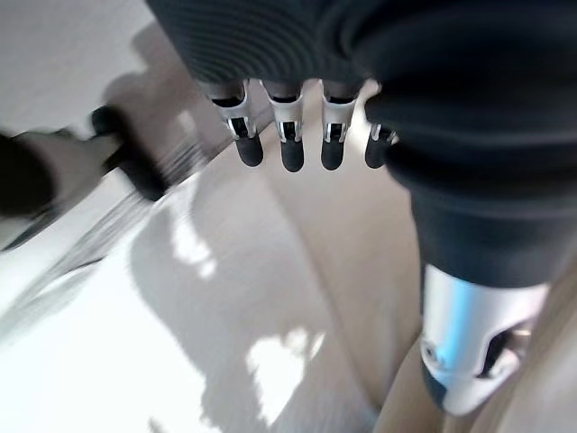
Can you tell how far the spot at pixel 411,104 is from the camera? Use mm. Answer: about 56 millimeters
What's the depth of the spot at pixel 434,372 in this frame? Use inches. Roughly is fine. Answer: about 4 inches
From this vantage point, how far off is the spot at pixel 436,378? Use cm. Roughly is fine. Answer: about 9 centimeters
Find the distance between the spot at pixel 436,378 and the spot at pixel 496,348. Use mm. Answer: about 24 millimeters
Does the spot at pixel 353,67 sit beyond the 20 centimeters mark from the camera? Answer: no
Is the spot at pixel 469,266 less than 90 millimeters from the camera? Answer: yes
